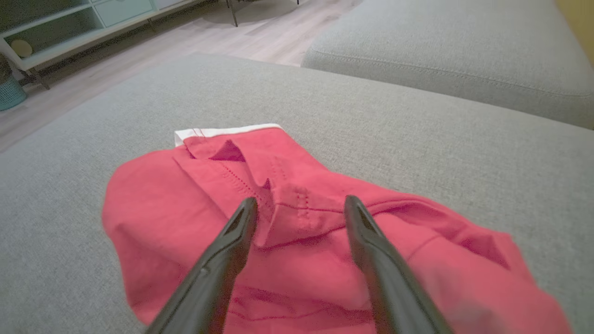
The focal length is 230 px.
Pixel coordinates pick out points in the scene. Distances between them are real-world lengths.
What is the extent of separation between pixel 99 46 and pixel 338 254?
2.708 metres

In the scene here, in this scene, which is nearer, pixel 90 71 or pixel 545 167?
pixel 545 167

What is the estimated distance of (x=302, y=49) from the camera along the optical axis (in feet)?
4.476

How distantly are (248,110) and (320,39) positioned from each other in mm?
364

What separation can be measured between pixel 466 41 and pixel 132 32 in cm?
275.3

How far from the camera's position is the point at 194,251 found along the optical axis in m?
0.103

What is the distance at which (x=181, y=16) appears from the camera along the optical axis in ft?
7.212

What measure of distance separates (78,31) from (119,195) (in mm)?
2249

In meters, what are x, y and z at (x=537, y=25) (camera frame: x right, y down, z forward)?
(0.511, -0.339, 0.446)

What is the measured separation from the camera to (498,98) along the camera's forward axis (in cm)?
37.0

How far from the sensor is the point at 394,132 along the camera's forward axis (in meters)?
0.220

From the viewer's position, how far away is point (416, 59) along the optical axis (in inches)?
16.39

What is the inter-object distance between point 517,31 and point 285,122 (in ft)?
1.746

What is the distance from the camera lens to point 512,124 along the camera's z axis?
22.6 cm

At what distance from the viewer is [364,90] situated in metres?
0.293

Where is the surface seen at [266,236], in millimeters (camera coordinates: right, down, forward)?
(-13, 22, 99)

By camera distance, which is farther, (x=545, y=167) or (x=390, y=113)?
(x=390, y=113)

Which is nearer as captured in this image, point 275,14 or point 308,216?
point 308,216

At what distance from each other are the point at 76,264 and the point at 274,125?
195 mm

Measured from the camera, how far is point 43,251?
0.185 meters

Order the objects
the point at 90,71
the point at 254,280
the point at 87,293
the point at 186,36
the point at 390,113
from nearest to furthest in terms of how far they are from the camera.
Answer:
the point at 254,280
the point at 87,293
the point at 390,113
the point at 90,71
the point at 186,36

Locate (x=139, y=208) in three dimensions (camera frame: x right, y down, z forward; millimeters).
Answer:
(-84, 12, 120)

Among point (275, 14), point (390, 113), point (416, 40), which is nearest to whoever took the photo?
point (390, 113)
